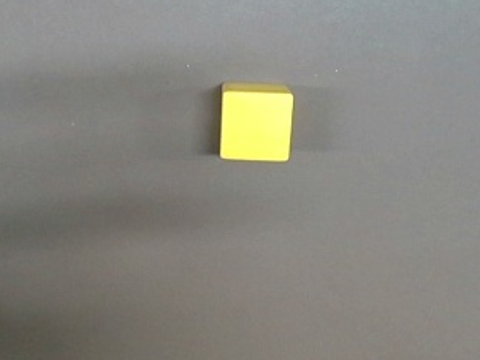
- For a two-finger grasp, how wide is the block? Report lengths in meters. Just the number.
= 0.052
- Please report the distance between the lens and the block. Report lengths in meters. Just the number.
= 0.447
